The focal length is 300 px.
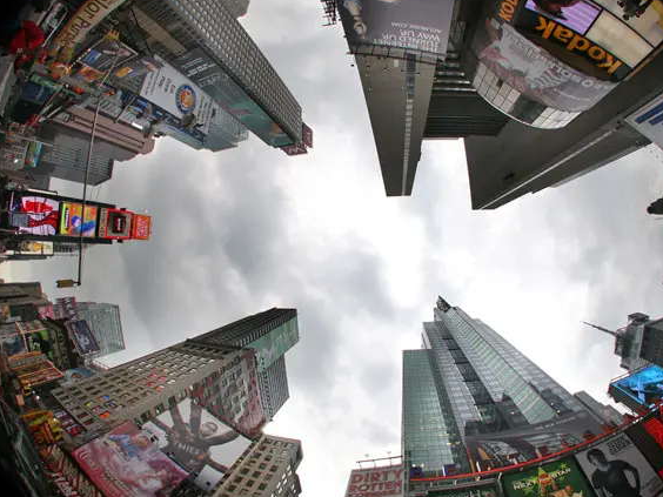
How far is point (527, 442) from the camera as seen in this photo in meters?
25.6

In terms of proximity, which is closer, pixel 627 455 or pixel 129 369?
pixel 627 455

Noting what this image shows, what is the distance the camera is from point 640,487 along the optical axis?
16.4 m

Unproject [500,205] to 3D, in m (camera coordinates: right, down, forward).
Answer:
(25.55, -6.56, 42.95)

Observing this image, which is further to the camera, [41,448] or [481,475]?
[481,475]

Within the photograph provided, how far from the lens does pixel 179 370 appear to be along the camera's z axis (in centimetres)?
4906

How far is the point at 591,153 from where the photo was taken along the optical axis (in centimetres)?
2364

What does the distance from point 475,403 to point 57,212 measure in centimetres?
8808

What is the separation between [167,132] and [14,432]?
51.0m

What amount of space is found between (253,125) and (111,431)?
62.4m

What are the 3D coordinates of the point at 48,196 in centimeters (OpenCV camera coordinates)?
(-1728, -321, 1972)

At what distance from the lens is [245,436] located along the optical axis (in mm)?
31935

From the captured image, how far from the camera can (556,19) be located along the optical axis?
11.6m

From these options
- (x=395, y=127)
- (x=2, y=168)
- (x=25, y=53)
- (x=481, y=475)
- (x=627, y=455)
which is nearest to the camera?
(x=25, y=53)

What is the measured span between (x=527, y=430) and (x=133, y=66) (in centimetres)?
4904

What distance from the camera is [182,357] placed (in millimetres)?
54896

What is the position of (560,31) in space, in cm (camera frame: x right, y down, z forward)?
(967, -915, 1181)

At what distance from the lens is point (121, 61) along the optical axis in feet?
75.7

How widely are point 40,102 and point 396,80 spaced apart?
24919 millimetres

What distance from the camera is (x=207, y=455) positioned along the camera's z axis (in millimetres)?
29157

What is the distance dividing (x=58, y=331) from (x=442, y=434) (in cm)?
7496

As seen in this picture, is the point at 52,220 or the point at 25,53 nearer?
the point at 25,53

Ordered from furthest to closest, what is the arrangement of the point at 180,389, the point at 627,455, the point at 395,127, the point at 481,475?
1. the point at 180,389
2. the point at 395,127
3. the point at 481,475
4. the point at 627,455
